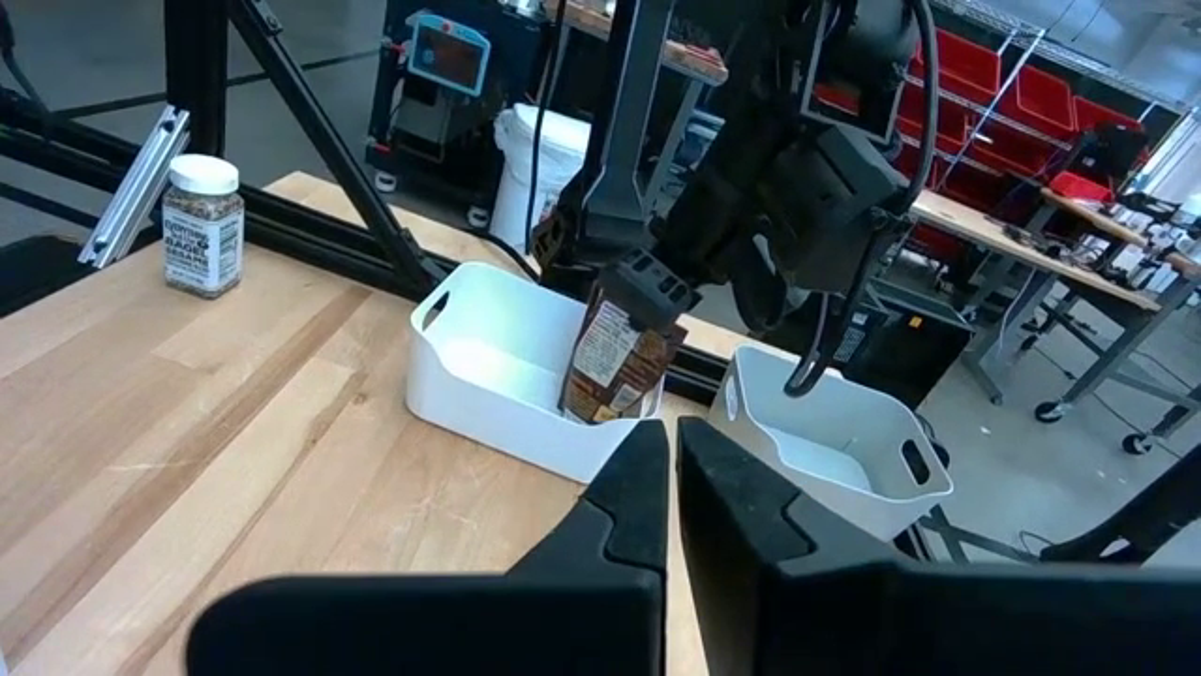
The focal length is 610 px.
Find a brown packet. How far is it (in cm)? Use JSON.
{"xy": [623, 355], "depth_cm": 44.5}
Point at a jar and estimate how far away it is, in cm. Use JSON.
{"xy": [201, 199], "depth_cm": 45.4}
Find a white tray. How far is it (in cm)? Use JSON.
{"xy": [494, 325], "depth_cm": 57.3}
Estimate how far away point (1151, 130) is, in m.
3.988
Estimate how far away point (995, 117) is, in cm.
379.0
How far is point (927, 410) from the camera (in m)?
2.938
